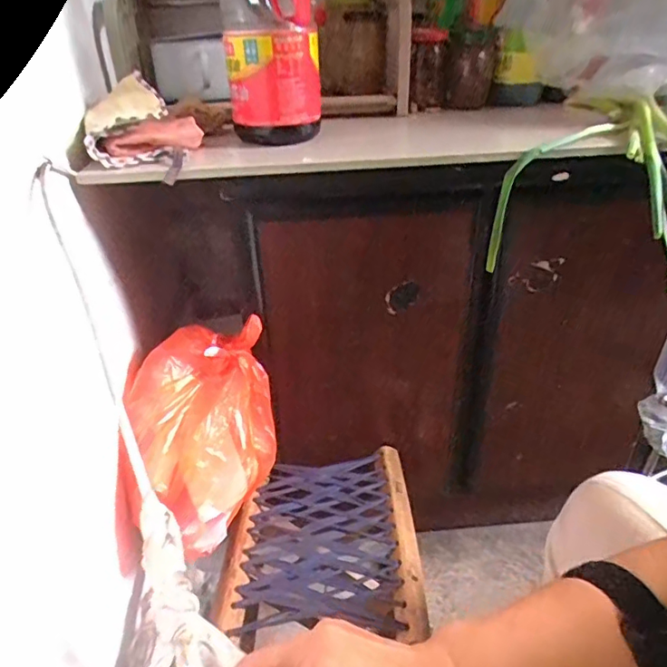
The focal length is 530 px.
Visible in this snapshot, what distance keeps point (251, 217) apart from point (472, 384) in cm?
43.5

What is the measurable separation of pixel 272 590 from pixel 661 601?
1.547ft

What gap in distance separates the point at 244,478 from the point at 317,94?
1.569ft

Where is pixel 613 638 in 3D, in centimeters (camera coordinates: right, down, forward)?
(14.2, 15.4, 26.7)

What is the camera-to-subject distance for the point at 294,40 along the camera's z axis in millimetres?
592

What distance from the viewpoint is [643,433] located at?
2.718 feet

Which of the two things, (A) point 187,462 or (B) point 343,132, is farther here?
(B) point 343,132

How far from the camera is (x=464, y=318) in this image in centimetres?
76.5

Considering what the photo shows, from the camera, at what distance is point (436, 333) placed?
0.794 m

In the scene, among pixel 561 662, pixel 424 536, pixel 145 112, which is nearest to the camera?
pixel 561 662

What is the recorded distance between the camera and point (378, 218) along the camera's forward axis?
25.84 inches

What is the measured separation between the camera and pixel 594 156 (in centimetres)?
61.6

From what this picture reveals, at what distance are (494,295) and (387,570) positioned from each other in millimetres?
387

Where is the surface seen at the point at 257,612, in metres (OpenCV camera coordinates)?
(-0.089, 0.329, 0.622)

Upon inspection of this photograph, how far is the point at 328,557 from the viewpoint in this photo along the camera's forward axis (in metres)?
0.677

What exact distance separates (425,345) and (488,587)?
0.445 meters

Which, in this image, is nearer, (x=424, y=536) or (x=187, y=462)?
(x=187, y=462)

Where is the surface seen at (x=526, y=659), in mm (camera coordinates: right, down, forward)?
(98, 165, 268)

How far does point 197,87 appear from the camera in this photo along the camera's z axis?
0.750 meters

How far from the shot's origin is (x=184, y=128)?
1.999 ft

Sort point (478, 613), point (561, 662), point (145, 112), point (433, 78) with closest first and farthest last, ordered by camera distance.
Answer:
point (561, 662)
point (145, 112)
point (433, 78)
point (478, 613)

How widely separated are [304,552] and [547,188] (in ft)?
1.806
